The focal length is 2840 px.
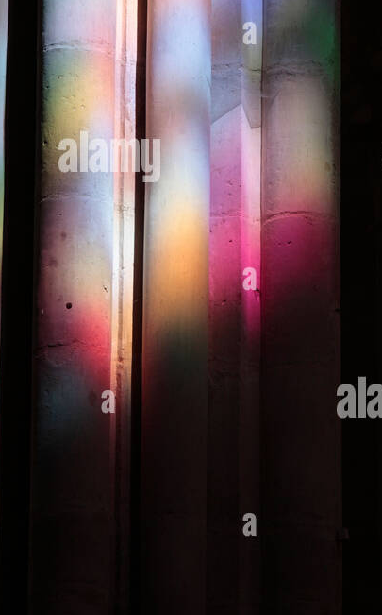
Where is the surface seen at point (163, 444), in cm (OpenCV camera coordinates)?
(-8, 38, 792)

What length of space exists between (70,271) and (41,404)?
0.38m

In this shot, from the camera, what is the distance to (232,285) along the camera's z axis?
8.17m

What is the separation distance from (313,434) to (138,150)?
957 mm

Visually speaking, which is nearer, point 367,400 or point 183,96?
point 183,96

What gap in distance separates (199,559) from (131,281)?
2.71 feet

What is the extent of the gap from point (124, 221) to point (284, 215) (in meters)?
0.49

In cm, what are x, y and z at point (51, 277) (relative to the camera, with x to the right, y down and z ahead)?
(-39, -8, 799)

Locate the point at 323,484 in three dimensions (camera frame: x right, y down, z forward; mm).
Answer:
(378, 505, 8164)

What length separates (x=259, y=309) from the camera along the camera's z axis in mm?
8257

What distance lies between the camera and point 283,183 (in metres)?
8.28

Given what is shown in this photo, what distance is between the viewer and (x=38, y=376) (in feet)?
26.2

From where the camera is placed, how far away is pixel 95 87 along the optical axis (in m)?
8.07

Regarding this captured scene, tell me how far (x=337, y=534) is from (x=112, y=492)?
2.29 feet

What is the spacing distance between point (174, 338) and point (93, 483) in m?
0.47

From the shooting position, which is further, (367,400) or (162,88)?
(367,400)

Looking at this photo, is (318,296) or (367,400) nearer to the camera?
(318,296)

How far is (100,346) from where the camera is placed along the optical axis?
26.2ft

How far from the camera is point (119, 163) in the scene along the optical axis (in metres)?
8.14

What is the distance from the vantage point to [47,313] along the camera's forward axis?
7.99 m

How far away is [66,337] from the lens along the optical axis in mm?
7963
